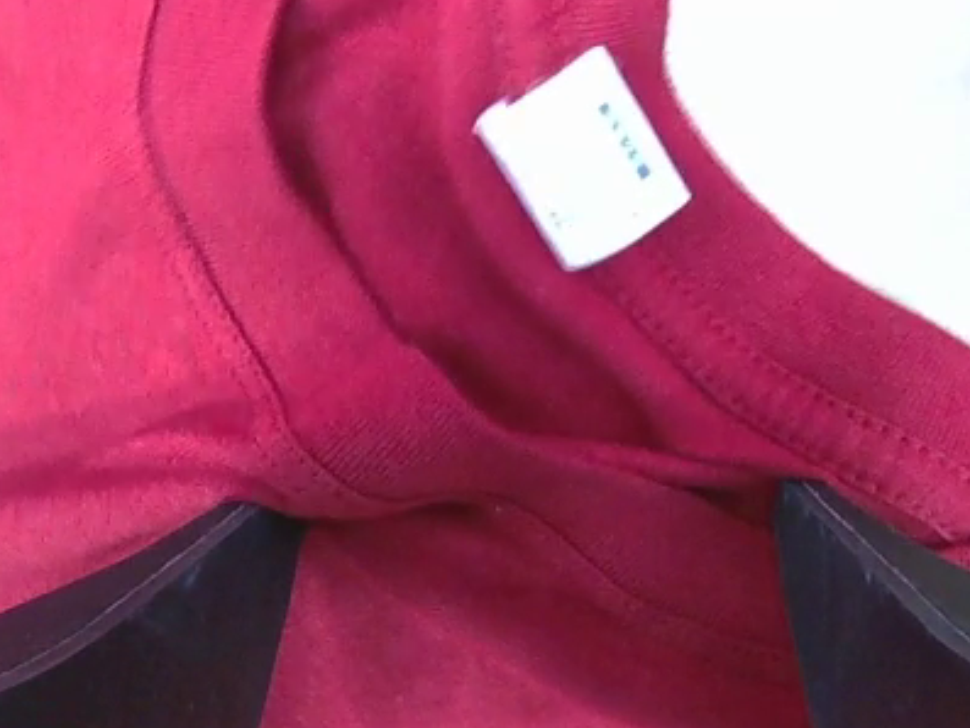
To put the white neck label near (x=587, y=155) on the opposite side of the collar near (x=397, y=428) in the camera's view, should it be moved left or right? Left
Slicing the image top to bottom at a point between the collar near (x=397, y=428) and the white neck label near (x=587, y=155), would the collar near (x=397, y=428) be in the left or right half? Left
